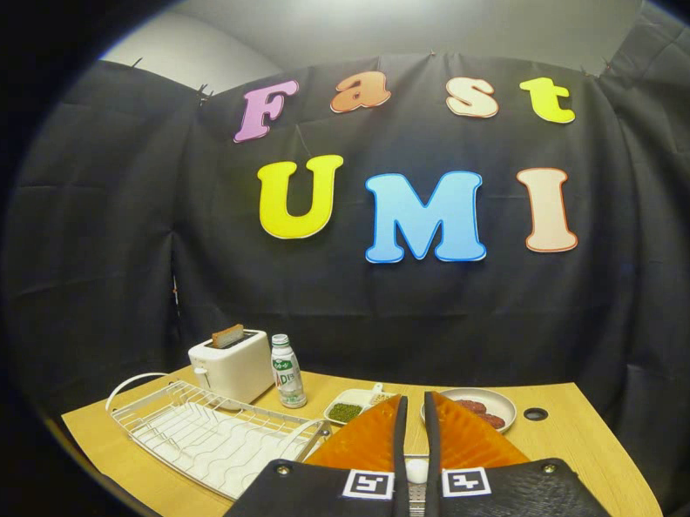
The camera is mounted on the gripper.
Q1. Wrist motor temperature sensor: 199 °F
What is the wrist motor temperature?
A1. 199 °F

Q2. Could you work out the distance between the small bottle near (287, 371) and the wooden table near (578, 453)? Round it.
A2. They're about 23 inches apart.

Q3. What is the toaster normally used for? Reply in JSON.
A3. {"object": "toaster", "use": "toasting slices of bread"}

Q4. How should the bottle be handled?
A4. Grip its sides gently and keep it upright.

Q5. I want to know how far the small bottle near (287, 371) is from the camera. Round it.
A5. The small bottle near (287, 371) sits about 22 inches away.

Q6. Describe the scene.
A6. A gripper with orange fingers reaches over a wooden table holding a wire rack, a toaster, a bottle and dishes of food. Behind the table, black curtains carry large colorful letters.

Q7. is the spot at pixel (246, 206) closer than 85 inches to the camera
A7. yes

